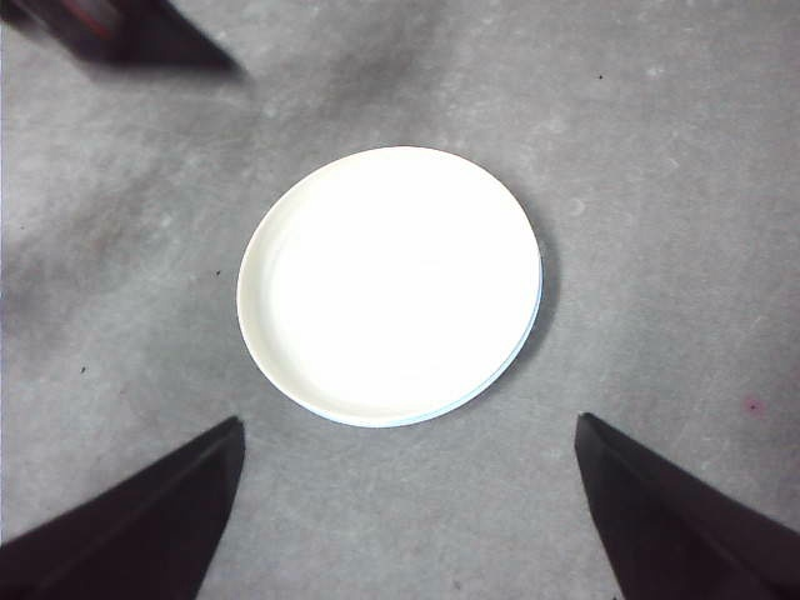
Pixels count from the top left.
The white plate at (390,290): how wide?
Probably around 21.0 cm.
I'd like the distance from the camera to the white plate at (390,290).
Approximately 40.0 cm.
